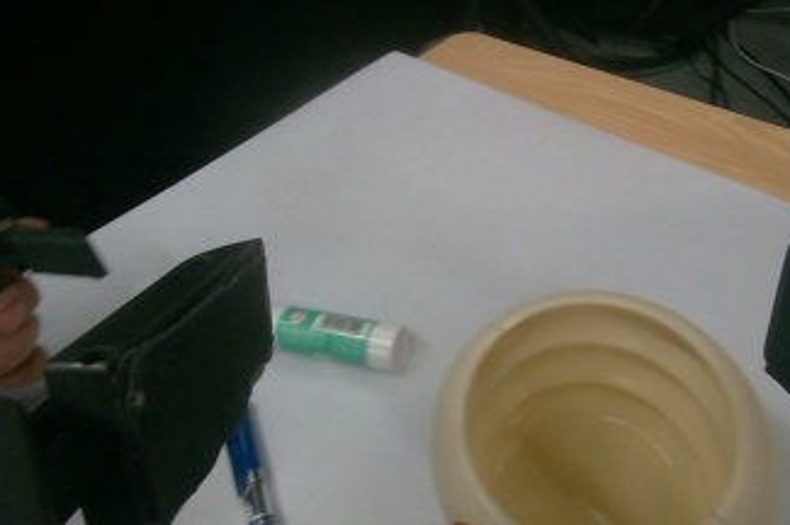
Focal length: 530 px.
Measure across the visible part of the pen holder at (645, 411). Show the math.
Physical span ≈ 9.5 cm
Opposite edges: (438, 408), (759, 408)
Apparent span = 759 - 438 = 321 px
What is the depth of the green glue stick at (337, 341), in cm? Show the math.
Physical span ≈ 2.3 cm
Opposite edges: (334, 358), (343, 315)
Apparent span = √((343 - 334)² + (358 - 315)²) = 44 px
Depth = focal length × physical span / apparent span = 530 × 2.3 / 44 = 27.7 cm
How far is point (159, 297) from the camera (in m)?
0.069
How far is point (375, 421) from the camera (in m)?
0.271
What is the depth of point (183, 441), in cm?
6.5
